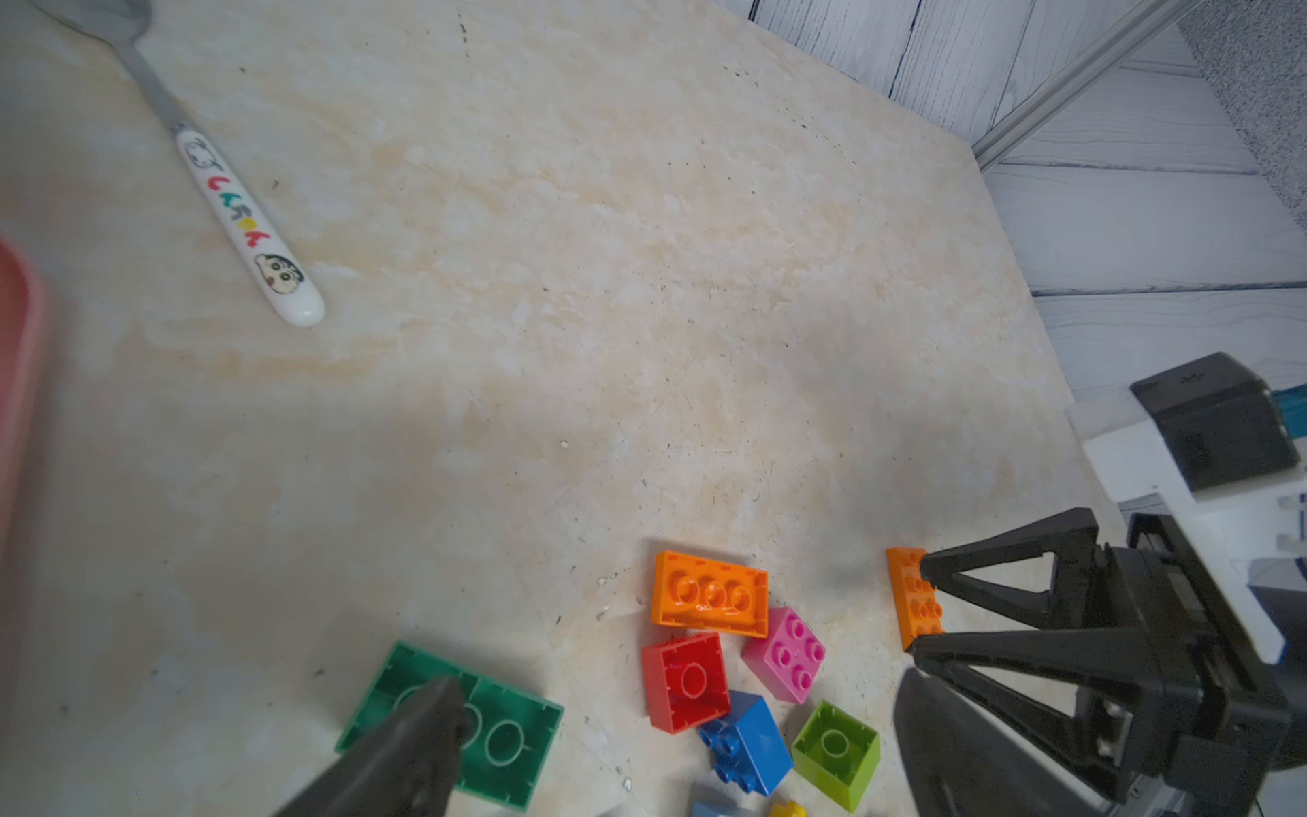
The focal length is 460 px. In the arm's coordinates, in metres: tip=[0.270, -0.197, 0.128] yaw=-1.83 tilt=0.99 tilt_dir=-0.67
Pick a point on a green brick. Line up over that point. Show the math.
Green brick: at (837, 744)
Where the gripper would land: (524, 667)
Error right in the picture ~ 0.153 m
Error up in the picture ~ -0.036 m
Picture right, in the arm's axes = (cos(yaw), sin(yaw)) = (cos(-1.83), sin(-1.83)) = (-0.256, -0.967)
Picture up, in the arm's axes = (-sin(yaw), cos(yaw)) = (0.967, -0.256)
Move = error right * picture right + error up * picture up = 0.153 * (-0.256, -0.967) + (-0.036) * (0.967, -0.256) = (-0.074, -0.139) m
New position = tip + move = (0.270, -0.197) + (-0.074, -0.139) = (0.196, -0.336) m
Distance to move = sqrt((-0.074)**2 + (-0.139)**2) = 0.157 m
Already lined up (within 0.02 m)? 0.157 >= 0.02, so no
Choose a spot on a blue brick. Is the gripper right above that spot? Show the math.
Blue brick: at (751, 756)
Where the gripper would land: (524, 667)
Error right in the picture ~ 0.090 m
Error up in the picture ~ -0.033 m
Picture right, in the arm's axes = (cos(yaw), sin(yaw)) = (cos(-1.83), sin(-1.83)) = (-0.256, -0.967)
Picture up, in the arm's axes = (-sin(yaw), cos(yaw)) = (0.967, -0.256)
Move = error right * picture right + error up * picture up = 0.090 * (-0.256, -0.967) + (-0.033) * (0.967, -0.256) = (-0.055, -0.079) m
New position = tip + move = (0.270, -0.197) + (-0.055, -0.079) = (0.215, -0.276) m
Distance to move = sqrt((-0.055)**2 + (-0.079)**2) = 0.096 m
Lined up (within 0.02 m)? 0.096 >= 0.02, so no
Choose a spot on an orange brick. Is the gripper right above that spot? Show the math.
Orange brick: at (710, 594)
Where the gripper would land: (524, 667)
Error right in the picture ~ 0.085 m
Error up in the picture ~ 0.029 m
Picture right, in the arm's axes = (cos(yaw), sin(yaw)) = (cos(-1.83), sin(-1.83)) = (-0.256, -0.967)
Picture up, in the arm's axes = (-sin(yaw), cos(yaw)) = (0.967, -0.256)
Move = error right * picture right + error up * picture up = 0.085 * (-0.256, -0.967) + 0.029 * (0.967, -0.256) = (0.006, -0.090) m
New position = tip + move = (0.270, -0.197) + (0.006, -0.090) = (0.276, -0.287) m
Distance to move = sqrt(0.006**2 + (-0.090)**2) = 0.090 m
Lined up (within 0.02 m)? 0.090 >= 0.02, so no
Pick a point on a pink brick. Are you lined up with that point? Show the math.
Pink brick: at (787, 656)
Where the gripper would land: (524, 667)
Error right in the picture ~ 0.125 m
Error up in the picture ~ 0.002 m
Picture right, in the arm's axes = (cos(yaw), sin(yaw)) = (cos(-1.83), sin(-1.83)) = (-0.256, -0.967)
Picture up, in the arm's axes = (-sin(yaw), cos(yaw)) = (0.967, -0.256)
Move = error right * picture right + error up * picture up = 0.125 * (-0.256, -0.967) + 0.002 * (0.967, -0.256) = (-0.030, -0.121) m
New position = tip + move = (0.270, -0.197) + (-0.030, -0.121) = (0.240, -0.318) m
Distance to move = sqrt((-0.030)**2 + (-0.121)**2) = 0.125 m
Lined up (within 0.02 m)? 0.125 >= 0.02, so no
